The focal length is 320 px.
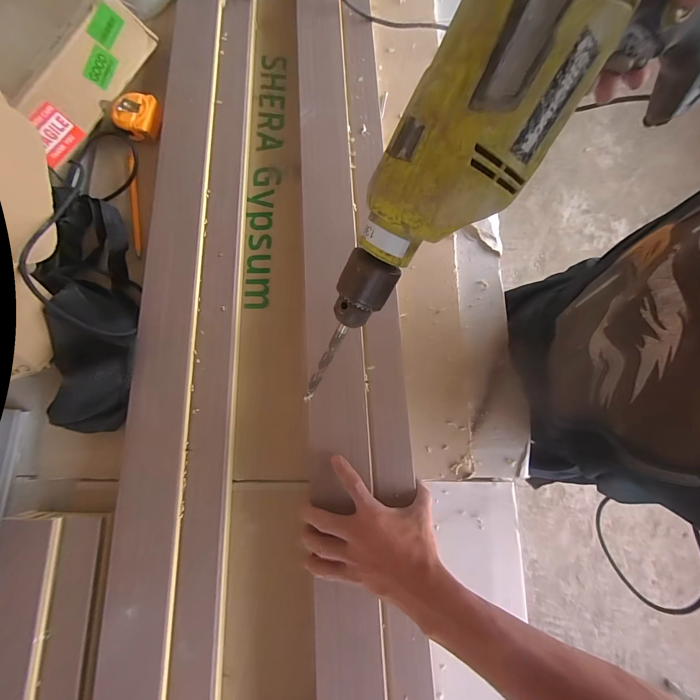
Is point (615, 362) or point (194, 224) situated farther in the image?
point (194, 224)

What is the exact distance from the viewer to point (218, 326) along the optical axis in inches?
16.68

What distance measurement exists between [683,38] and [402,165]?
8.09 inches

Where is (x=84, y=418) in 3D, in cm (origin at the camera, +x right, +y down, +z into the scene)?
(-32.0, 8.3, 38.3)

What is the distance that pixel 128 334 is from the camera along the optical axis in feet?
1.301

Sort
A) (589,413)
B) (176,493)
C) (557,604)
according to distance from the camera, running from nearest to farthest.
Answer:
1. (589,413)
2. (176,493)
3. (557,604)

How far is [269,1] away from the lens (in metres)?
0.532

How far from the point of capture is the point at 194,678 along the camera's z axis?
32.7cm

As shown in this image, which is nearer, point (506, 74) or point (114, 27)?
point (506, 74)

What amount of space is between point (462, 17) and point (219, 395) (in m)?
0.400

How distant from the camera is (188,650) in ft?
1.084

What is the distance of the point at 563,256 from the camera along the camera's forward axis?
1.409 metres

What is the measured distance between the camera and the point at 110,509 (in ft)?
1.298

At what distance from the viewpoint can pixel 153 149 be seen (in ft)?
1.637

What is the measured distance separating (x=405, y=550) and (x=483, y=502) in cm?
14.1

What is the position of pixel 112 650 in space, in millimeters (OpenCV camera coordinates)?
(-251, 318, 337)

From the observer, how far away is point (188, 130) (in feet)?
1.530

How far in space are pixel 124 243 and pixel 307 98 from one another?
1.110 ft

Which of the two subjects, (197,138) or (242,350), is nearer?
(242,350)

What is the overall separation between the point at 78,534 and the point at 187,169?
500 mm

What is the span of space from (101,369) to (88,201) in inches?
10.24

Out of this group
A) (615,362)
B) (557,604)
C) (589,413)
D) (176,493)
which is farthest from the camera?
(557,604)

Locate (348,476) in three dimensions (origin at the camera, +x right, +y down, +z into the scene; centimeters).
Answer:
(-0.2, 13.4, 33.9)
